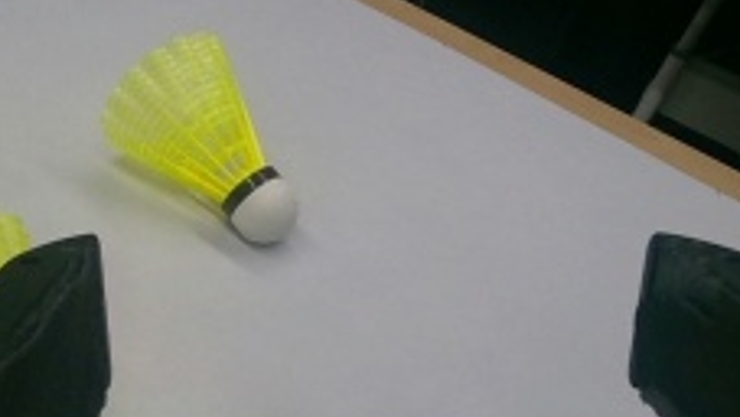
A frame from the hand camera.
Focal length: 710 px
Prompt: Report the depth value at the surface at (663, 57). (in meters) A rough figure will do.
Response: Roughly 1.68 m.

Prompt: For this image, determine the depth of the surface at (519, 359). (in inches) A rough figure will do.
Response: About 11 in.

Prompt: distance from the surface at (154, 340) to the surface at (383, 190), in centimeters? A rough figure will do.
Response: Straight line: 14 cm.

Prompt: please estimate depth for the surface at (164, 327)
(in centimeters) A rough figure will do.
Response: Roughly 23 cm from the viewpoint.

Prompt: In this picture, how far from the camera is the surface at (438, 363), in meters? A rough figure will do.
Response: Approximately 0.26 m.

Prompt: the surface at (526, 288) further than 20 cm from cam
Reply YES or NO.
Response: YES.

